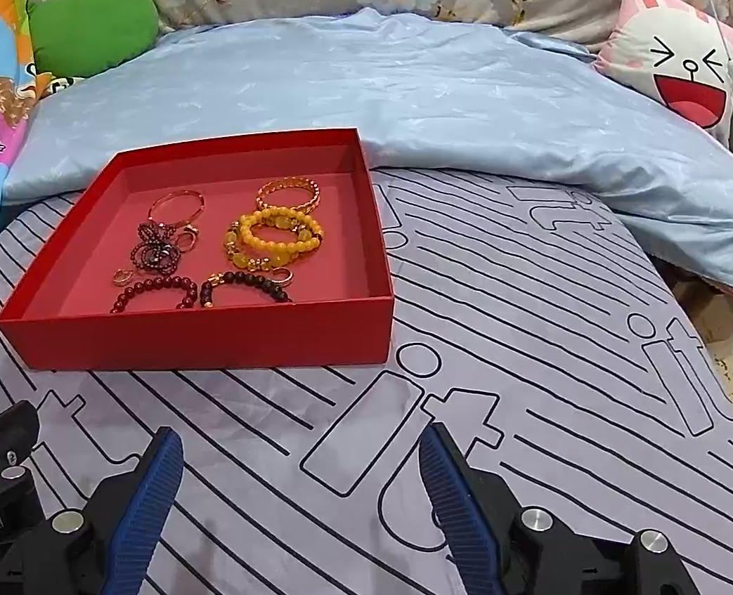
Query: Can you tell how far the box located at 199,337 is from the camera? (in centimetres) Leave out the unit.
Result: 21.4
Query: What depth does the camera see the spot at 155,40 at? (in centimetres) Leave out the unit.
Result: 86.2
Query: Compute the depth of the spot at 452,108 in camera coordinates. (in centimetres) Leave out the unit.
Result: 48.3
Query: Need to know if the spot at 112,260 is further from the camera than the spot at 274,578. Reply YES or NO.
Result: YES
